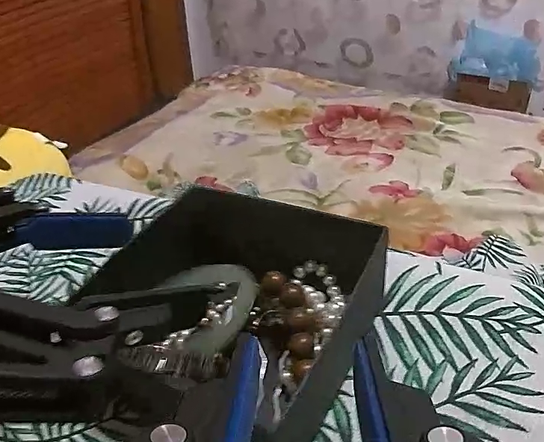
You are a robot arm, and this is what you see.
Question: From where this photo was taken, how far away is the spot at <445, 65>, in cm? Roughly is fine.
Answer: ~185cm

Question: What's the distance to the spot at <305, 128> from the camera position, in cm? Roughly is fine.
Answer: ~117cm

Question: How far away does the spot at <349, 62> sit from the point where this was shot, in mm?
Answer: ~2039mm

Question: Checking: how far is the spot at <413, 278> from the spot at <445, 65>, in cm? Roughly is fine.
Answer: ~186cm

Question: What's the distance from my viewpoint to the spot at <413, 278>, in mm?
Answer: ~277mm

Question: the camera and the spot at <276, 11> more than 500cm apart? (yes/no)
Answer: No

